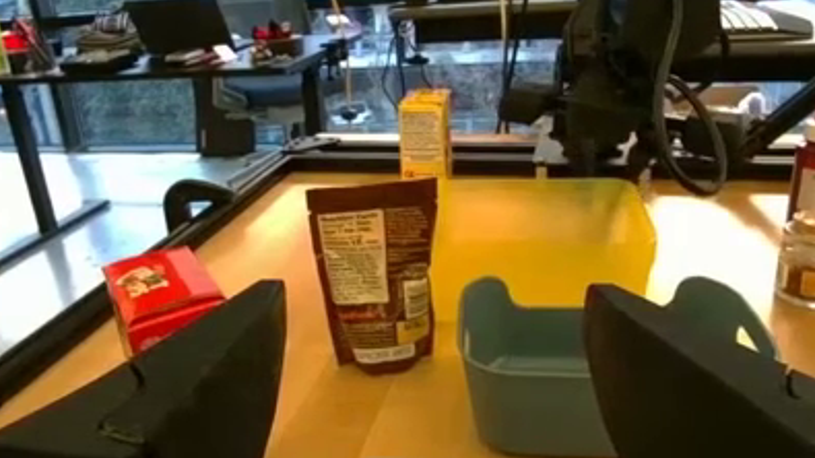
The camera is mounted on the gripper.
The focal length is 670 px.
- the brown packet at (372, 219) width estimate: 2.6 inches
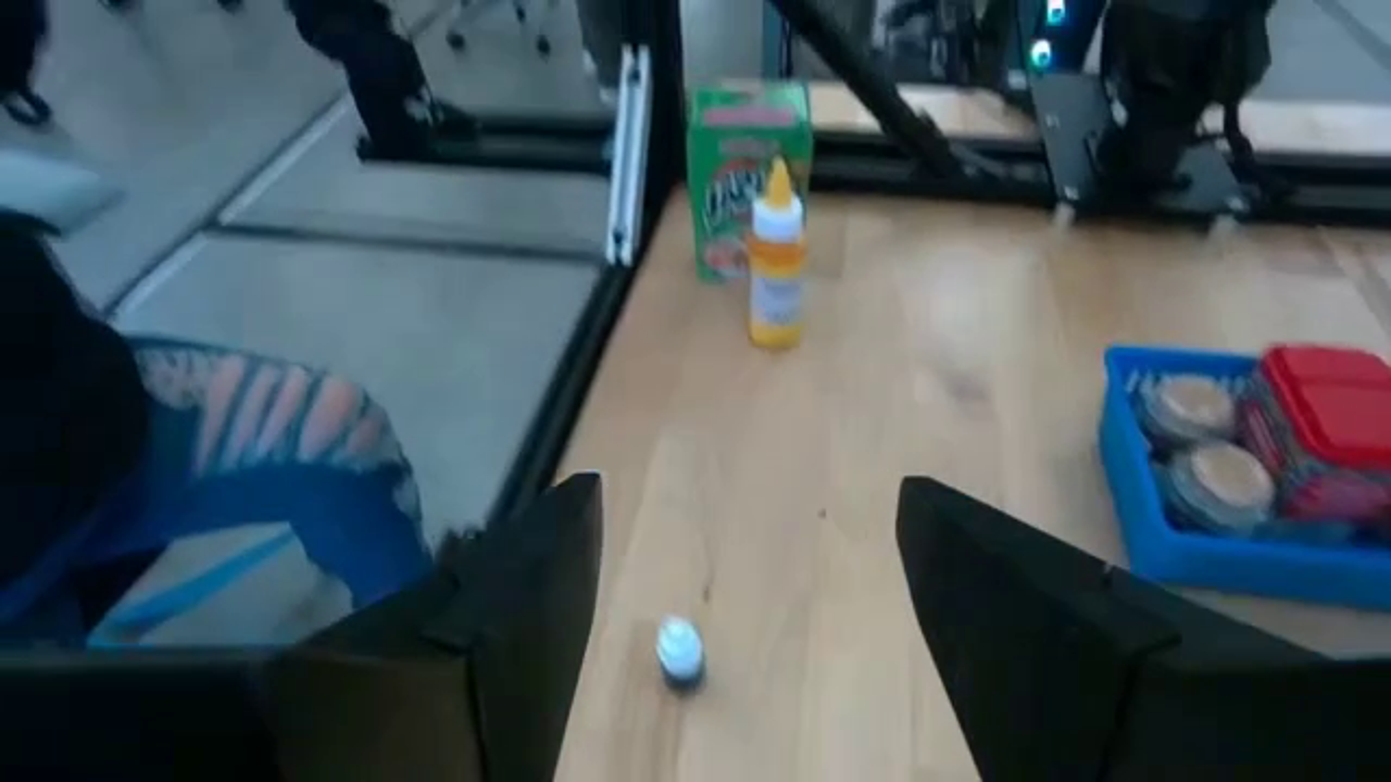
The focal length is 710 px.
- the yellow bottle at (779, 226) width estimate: 1.3 inches
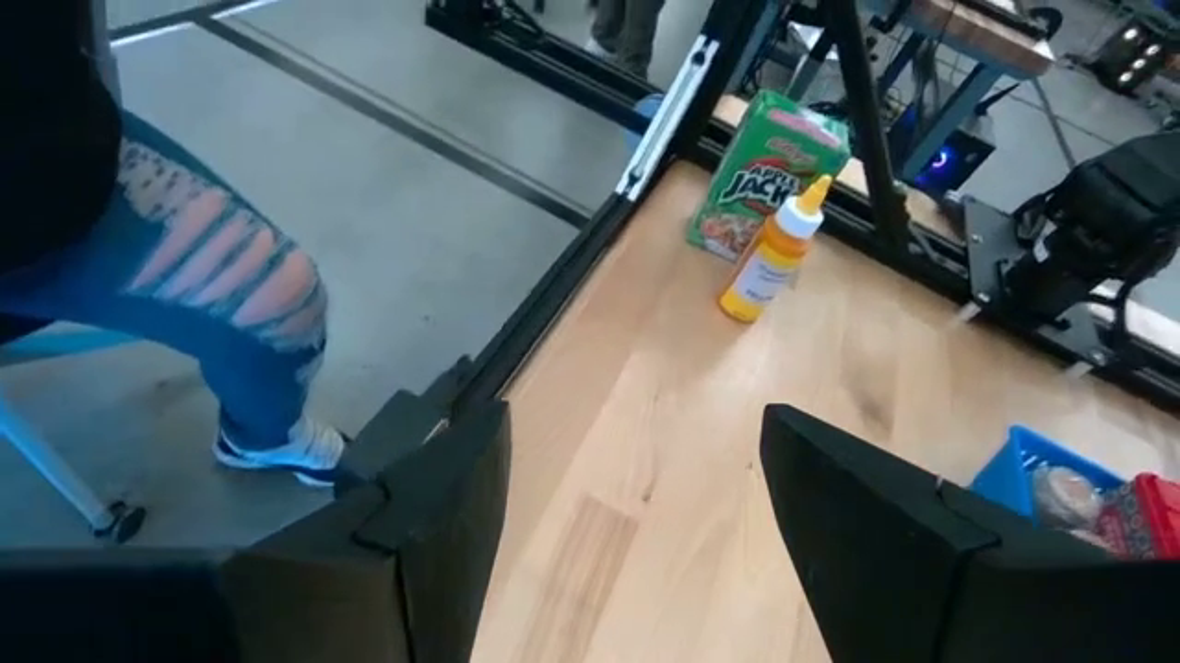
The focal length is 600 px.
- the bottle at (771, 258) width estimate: 1.3 inches
